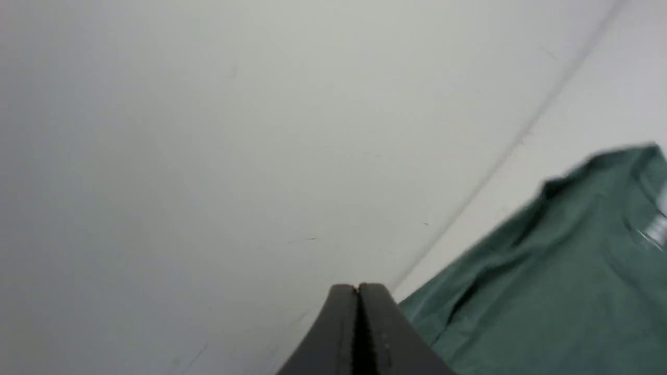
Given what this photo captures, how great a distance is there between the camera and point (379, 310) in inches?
3.88

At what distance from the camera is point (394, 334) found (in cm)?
8.9

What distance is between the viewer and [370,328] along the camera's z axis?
0.304ft
